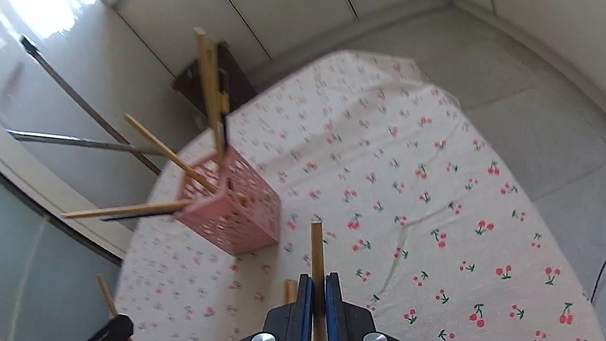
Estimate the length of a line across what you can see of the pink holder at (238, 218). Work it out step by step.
Physical span ≈ 9.3 cm
Edge pixels: (209, 240), (255, 170)
Span in pixels = √((255 − 209)² + (240 − 170)²) = 84 px
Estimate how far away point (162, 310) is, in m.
0.36
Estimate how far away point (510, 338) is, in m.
0.17
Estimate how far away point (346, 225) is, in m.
0.30
